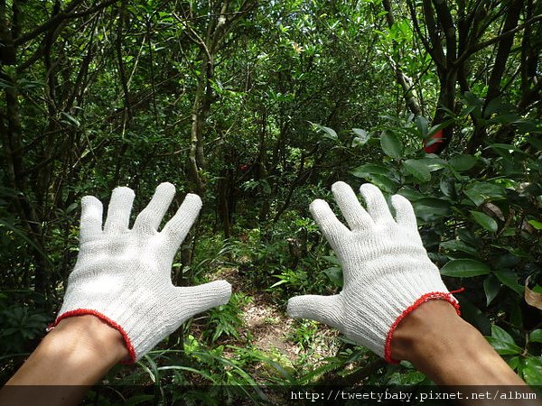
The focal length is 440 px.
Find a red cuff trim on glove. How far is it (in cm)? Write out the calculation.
Location: (103, 319)
Opposite edges: (67, 311), (135, 350)
Size in the image = √((135 - 67)² + (350 - 311)²) = 78 px
Actual size ≈ 7.6 cm
Depth = focal length · actual size / size in the image = 440 · 7.6 / 78 = 42.9 cm
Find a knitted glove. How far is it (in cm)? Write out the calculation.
Location: (136, 270)
Opposite edges: (126, 189), (145, 353)
Size in the image = √((145 - 126)² + (353 - 189)²) = 165 px
Actual size ≈ 18.3 cm
Depth = focal length · actual size / size in the image = 440 · 18.3 / 165 = 48.8 cm
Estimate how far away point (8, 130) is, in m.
0.65
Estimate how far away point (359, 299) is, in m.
0.46
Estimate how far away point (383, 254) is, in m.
0.47
